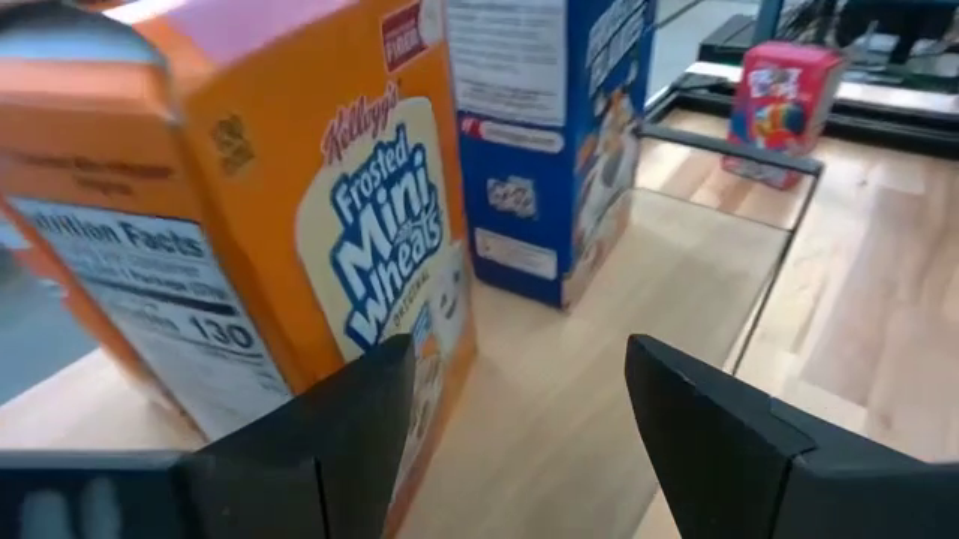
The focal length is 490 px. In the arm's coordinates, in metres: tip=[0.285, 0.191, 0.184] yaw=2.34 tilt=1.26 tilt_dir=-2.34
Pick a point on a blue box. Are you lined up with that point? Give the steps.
Blue box: pixel (550, 54)
Where the gripper would land if it went straight down: (534, 470)
Gap right in the image ≈ 0.012 m
Gap up in the image ≈ 0.057 m
Image right, in the arm's axes = (cos(yaw), sin(yaw)) = (cos(2.34), sin(2.34)) = (-0.696, 0.718)
Image up, in the arm's axes = (-sin(yaw), cos(yaw)) = (-0.718, -0.696)
Move = gap right × image right + gap up × image up = 0.012 × (-0.696, 0.718) + 0.057 × (-0.718, -0.696) = (-0.049, -0.031) m
Target = tip + move = (0.285, 0.191) + (-0.049, -0.031) = (0.236, 0.160) m
Length of the move = √((-0.049)² + (-0.031)²) = 0.058 m
Lined up (within 0.02 m)? 0.058 ≥ 0.02, so no
